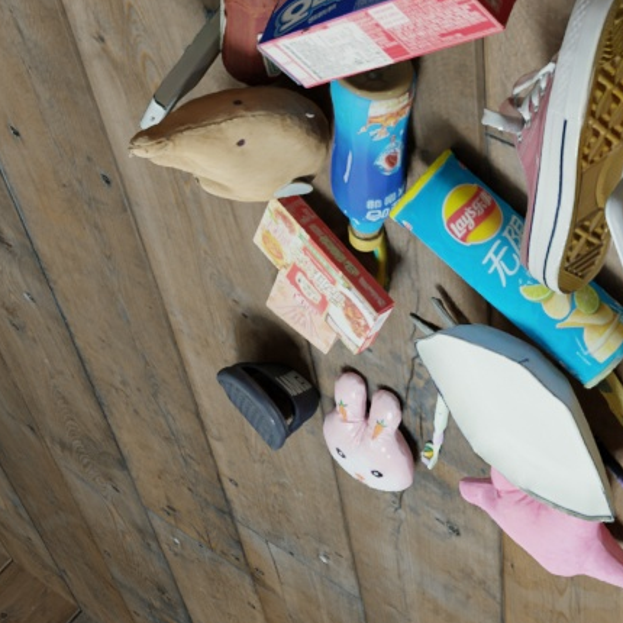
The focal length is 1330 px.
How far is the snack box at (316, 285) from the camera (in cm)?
123.3
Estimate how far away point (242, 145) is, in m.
1.040
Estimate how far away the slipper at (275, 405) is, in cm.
154.1
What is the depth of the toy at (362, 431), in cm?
146.9
